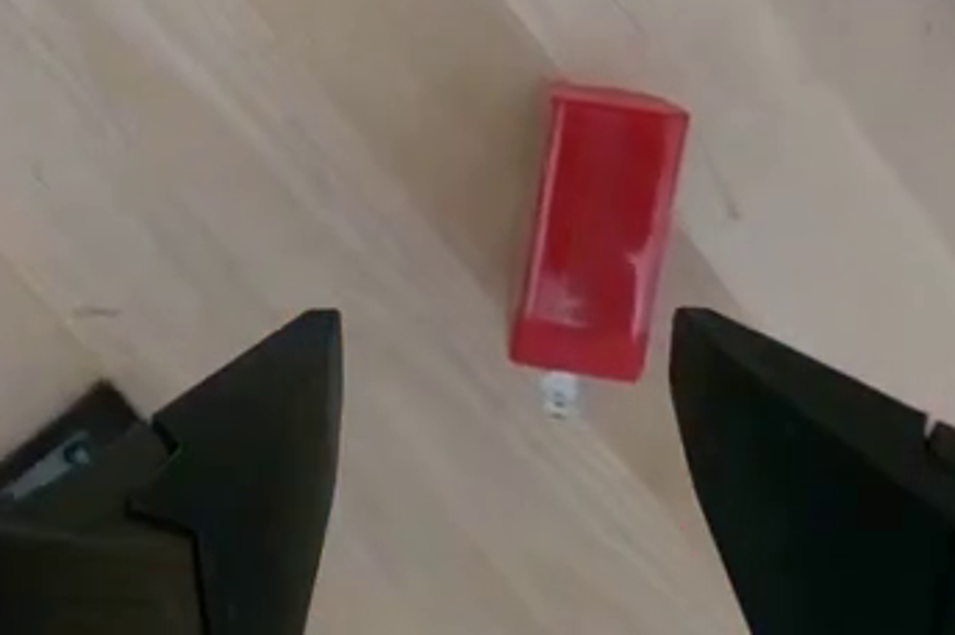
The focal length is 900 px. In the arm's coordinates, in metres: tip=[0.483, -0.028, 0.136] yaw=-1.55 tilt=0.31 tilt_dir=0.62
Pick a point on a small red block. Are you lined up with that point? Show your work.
Small red block: at (601, 259)
Spot straight below the gripper: (536, 244)
Offset right in the picture ≈ 0.012 m
Offset up in the picture ≈ -0.002 m
Picture right, in the arm's axes = (cos(yaw), sin(yaw)) = (cos(-1.55), sin(-1.55)) = (0.021, -1.000)
Picture up, in the arm's axes = (-sin(yaw), cos(yaw)) = (1.000, 0.021)
Move = offset right × picture right + offset up × picture up = 0.012 × (0.021, -1.000) + (-0.002) × (1.000, 0.021) = (-0.002, -0.012) m
New position = tip + move = (0.483, -0.028) + (-0.002, -0.012) = (0.481, -0.040) m
Length of the move = √((-0.002)² + (-0.012)²) = 0.012 m
Lined up (within 0.02 m)? 0.012 < 0.02, so yes
